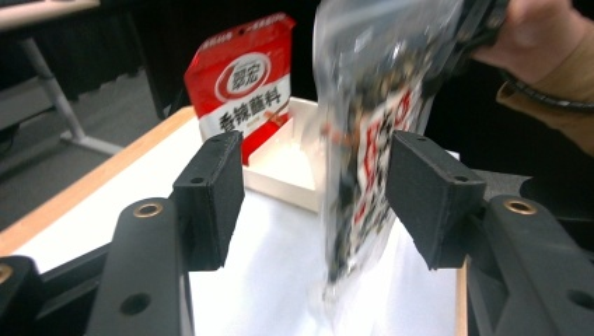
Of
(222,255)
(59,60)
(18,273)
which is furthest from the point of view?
(59,60)

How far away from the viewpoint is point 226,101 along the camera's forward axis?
40.4 cm

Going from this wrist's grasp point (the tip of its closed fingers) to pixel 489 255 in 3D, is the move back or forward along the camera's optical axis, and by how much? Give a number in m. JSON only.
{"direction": "back", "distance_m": 0.038}

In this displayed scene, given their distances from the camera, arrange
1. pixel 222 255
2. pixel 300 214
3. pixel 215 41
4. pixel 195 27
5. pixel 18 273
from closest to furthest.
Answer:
pixel 18 273 < pixel 222 255 < pixel 215 41 < pixel 300 214 < pixel 195 27

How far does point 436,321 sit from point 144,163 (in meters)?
0.478

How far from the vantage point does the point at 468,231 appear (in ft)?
0.258

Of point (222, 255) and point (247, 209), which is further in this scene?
point (247, 209)

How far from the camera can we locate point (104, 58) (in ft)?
7.044

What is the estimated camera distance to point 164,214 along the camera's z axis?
7.2 cm

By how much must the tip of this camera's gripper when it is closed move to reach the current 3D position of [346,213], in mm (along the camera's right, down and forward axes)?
(25, 32, 77)

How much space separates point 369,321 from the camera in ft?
1.007

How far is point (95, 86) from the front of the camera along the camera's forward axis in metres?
2.152

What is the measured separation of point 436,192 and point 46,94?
1912mm

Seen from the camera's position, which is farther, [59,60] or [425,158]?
[59,60]

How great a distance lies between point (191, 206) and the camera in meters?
0.078

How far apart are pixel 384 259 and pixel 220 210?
0.321 m

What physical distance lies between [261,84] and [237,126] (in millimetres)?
68

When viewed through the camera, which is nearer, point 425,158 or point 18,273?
point 18,273

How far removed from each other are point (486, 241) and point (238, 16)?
122.3 centimetres

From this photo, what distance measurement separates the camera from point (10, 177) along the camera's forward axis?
1.495 m

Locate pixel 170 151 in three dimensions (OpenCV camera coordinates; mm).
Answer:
(-224, -29, 536)

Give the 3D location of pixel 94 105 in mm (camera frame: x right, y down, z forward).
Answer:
(-1371, -425, 2044)

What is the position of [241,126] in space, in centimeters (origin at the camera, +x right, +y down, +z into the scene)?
(-7.9, -6.0, 43.6)

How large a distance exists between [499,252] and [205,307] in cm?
31.7

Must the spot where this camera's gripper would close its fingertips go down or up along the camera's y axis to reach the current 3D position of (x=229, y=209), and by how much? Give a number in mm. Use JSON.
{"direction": "down", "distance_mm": 17}

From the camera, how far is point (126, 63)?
7.609 feet

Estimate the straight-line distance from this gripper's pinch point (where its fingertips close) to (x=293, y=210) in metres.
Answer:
0.321
